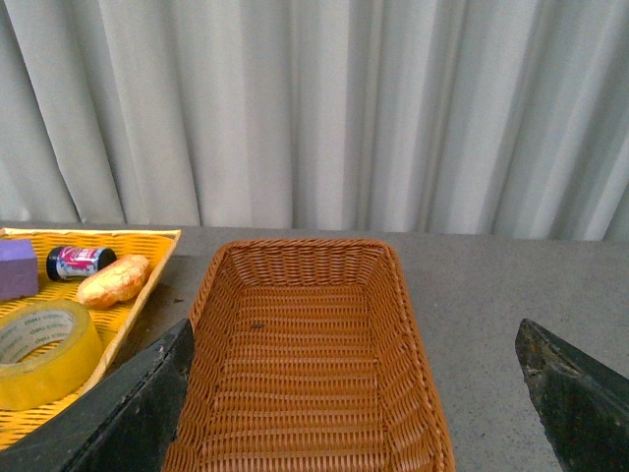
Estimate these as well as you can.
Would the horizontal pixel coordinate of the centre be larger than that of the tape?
yes
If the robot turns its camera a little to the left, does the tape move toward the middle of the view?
yes
